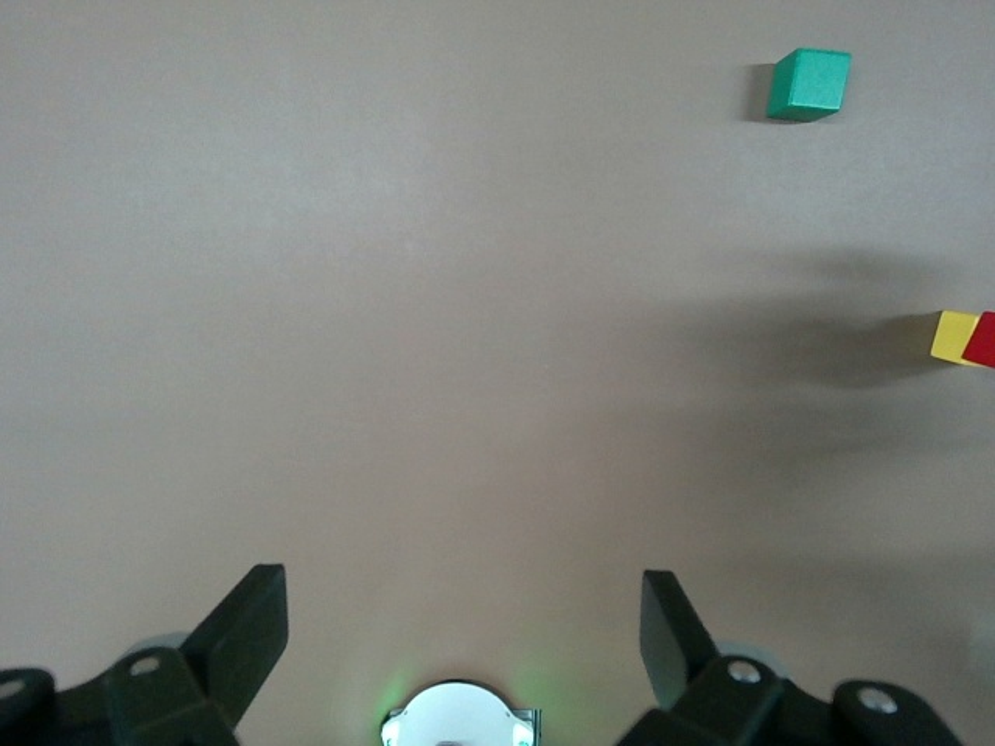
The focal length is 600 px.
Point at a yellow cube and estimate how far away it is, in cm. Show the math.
Position in the image: (955, 327)
Opposite edges: (954, 362), (964, 312)
Size in the image = sqrt((964 - 954)^2 + (362 - 312)^2) = 51 px
True size ≈ 5.2 cm
Distance = focal length * true size / size in the image = 600 * 5.2 / 51 = 61.2 cm
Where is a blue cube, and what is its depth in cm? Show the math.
Position in the image: (810, 76)
Opposite edges: (773, 81), (843, 89)
Size in the image = sqrt((843 - 773)^2 + (89 - 81)^2) = 70 px
True size ≈ 6.1 cm
Distance = focal length * true size / size in the image = 600 * 6.1 / 70 = 52.3 cm
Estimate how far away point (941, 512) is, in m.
0.681
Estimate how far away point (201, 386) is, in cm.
67.0
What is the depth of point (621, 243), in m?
0.624
